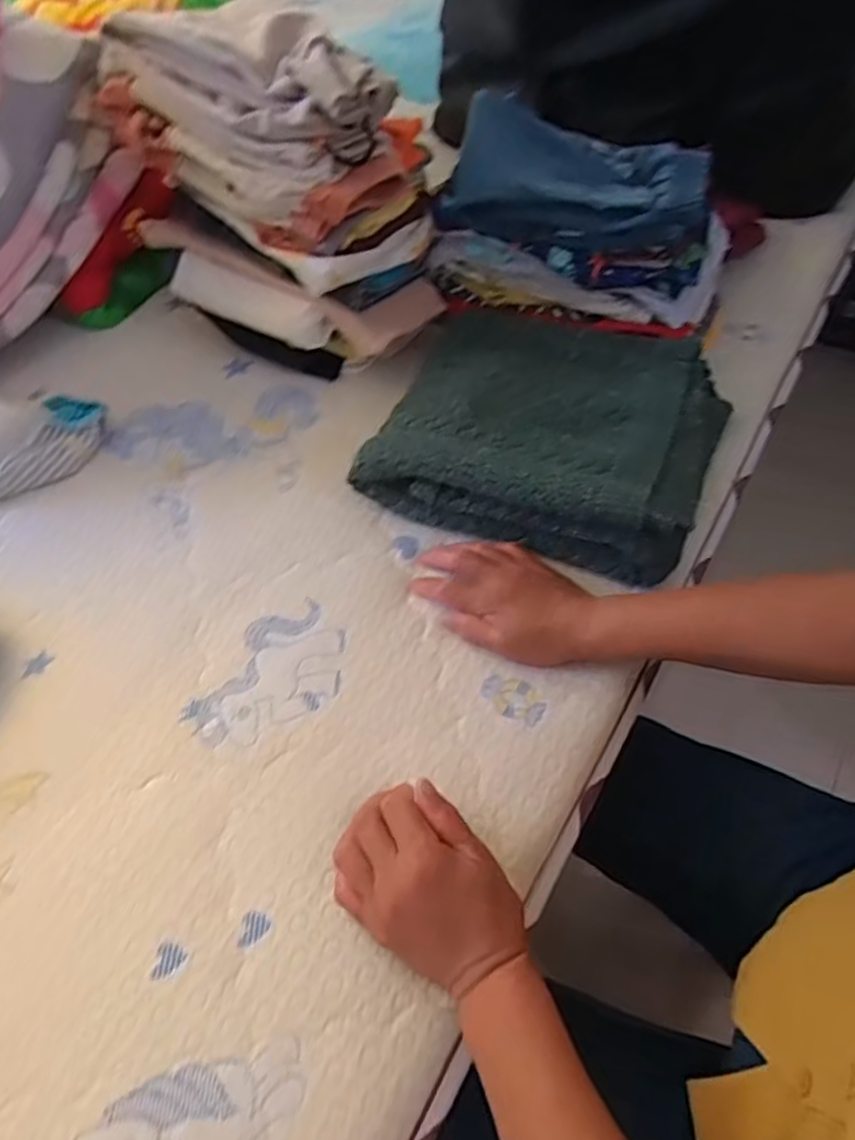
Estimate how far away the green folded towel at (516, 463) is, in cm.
65.6
